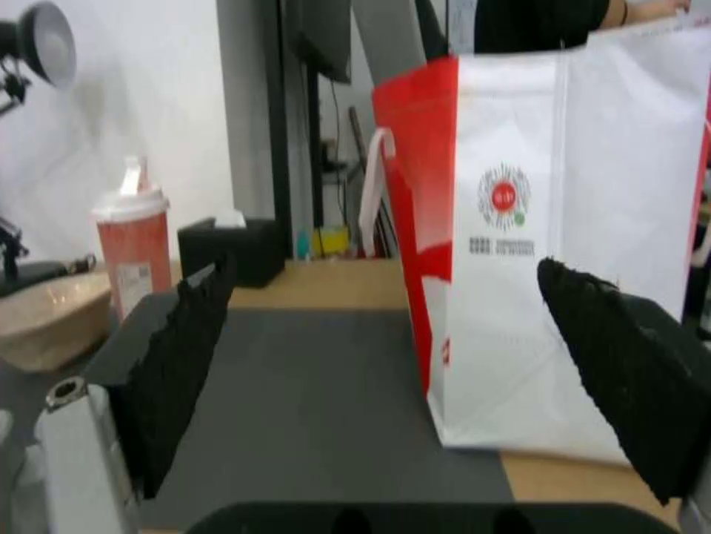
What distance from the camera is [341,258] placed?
116.5 centimetres

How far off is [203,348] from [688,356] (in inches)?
4.51

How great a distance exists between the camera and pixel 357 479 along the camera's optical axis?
0.36m

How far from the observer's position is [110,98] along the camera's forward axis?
0.94 meters

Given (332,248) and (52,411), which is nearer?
(52,411)

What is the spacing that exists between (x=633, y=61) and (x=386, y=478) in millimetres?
350

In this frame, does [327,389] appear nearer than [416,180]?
No

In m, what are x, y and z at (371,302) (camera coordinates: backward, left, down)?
(-0.705, -0.029, 0.054)

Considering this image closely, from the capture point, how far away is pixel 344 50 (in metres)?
1.47

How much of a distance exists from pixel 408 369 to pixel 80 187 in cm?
101.9

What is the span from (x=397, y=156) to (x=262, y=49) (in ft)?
2.95

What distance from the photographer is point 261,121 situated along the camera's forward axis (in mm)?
1120

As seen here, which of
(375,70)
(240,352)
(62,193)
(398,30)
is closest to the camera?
(240,352)

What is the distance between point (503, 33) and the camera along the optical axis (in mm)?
1041

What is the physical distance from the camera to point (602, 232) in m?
0.32

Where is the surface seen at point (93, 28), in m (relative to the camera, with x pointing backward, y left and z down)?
(-0.909, 0.672, -0.455)

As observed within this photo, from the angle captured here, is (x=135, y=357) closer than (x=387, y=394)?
Yes

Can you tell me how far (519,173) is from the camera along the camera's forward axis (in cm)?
32.8

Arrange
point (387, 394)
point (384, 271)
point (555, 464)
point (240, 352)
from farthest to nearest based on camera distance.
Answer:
point (384, 271) > point (240, 352) > point (387, 394) > point (555, 464)

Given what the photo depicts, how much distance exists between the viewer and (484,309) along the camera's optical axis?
13.80 inches

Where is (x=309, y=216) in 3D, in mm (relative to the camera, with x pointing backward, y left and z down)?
(-1566, 207, -163)

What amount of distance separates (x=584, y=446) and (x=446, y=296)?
0.18 meters

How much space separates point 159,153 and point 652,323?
1083mm
